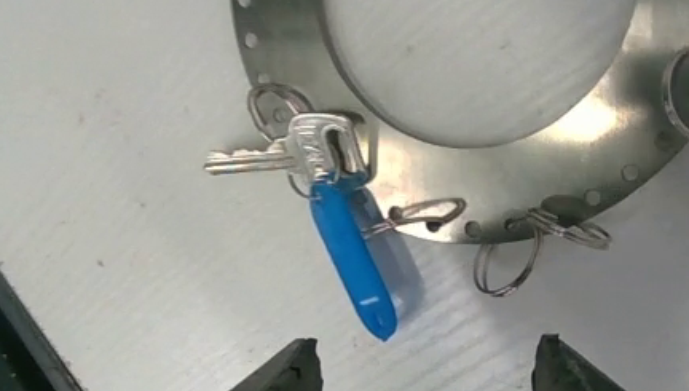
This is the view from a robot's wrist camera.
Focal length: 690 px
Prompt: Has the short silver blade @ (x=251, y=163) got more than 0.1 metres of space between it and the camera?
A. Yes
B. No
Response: A

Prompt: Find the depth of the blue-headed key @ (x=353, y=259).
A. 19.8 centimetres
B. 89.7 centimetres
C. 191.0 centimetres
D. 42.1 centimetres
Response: A

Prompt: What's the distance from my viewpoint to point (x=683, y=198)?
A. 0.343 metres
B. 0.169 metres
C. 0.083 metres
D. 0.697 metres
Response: B

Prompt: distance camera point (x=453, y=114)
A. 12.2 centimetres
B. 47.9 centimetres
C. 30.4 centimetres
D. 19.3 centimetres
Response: D

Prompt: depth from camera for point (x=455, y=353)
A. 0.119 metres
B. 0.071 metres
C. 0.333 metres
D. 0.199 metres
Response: D

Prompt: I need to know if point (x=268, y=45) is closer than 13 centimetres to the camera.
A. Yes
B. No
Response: B

